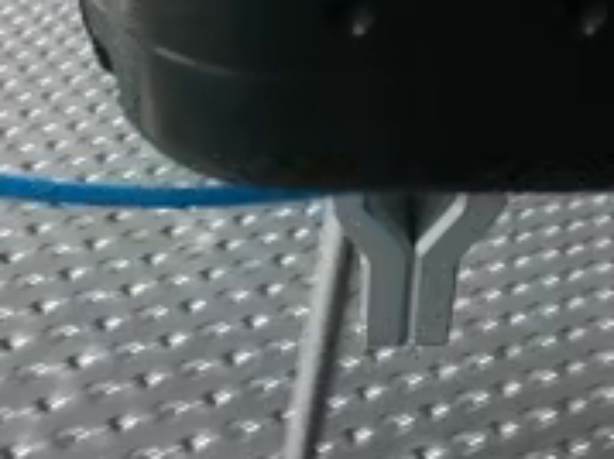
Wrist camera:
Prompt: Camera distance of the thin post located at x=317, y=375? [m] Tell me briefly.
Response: Maybe 0.236 m.

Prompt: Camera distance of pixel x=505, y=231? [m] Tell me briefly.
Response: Maybe 0.402 m.

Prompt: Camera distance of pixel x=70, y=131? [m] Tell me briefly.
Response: Maybe 0.415 m.

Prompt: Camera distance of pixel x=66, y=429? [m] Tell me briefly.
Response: Maybe 0.269 m.

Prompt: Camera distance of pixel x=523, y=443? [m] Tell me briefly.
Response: Maybe 0.292 m.

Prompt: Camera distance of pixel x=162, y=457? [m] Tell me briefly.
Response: Maybe 0.266 m.

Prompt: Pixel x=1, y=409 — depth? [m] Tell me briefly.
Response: 0.272 m or so.

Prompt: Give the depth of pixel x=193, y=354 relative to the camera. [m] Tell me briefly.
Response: 0.305 m.

